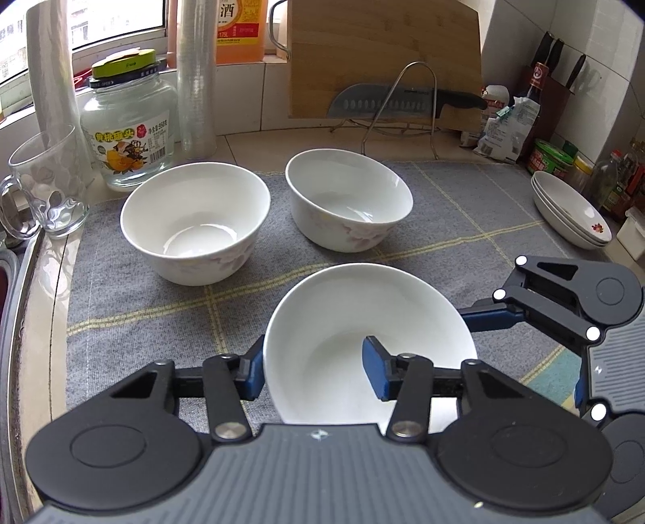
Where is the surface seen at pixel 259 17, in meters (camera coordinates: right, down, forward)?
(-0.078, -0.330, 0.282)

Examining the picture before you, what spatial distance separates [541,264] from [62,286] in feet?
1.142

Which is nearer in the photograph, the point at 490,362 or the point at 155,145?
the point at 490,362

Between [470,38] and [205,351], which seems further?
[470,38]

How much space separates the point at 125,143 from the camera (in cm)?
23.3

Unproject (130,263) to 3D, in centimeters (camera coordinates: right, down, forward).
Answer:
(-15.6, -0.6, 21.2)

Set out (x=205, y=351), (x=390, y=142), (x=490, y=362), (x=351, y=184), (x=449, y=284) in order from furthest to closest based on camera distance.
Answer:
(x=390, y=142) > (x=351, y=184) > (x=449, y=284) > (x=490, y=362) > (x=205, y=351)

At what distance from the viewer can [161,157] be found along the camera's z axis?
282 millimetres

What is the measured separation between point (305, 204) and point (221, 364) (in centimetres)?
14.0

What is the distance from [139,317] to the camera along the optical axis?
183mm

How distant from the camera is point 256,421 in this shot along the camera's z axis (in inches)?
5.98

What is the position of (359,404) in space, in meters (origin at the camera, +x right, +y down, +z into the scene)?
(0.022, 0.073, 0.152)

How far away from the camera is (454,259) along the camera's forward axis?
27.4 cm

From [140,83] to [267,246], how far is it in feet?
0.702

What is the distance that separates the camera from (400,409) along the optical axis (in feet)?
0.226

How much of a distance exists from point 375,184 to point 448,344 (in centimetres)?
17.6

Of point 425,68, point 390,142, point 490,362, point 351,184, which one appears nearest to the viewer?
point 490,362

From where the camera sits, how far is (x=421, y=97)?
0.358 meters

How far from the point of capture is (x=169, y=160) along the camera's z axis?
0.301 metres

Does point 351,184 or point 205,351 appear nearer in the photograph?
point 205,351

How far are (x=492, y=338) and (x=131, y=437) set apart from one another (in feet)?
0.824

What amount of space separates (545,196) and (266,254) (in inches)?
16.13

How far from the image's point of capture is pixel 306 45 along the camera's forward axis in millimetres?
280
